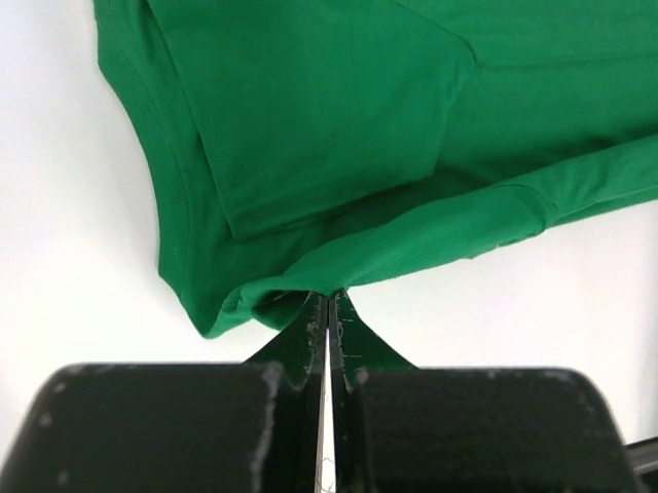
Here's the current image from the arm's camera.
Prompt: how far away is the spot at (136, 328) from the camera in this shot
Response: 10.8 inches

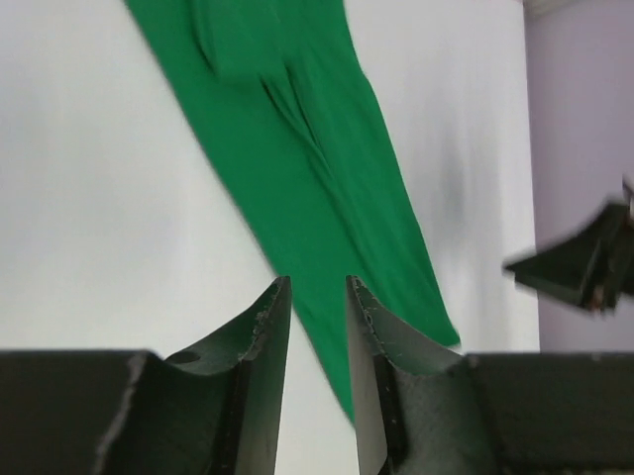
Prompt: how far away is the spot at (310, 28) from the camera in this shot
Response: 14.8 inches

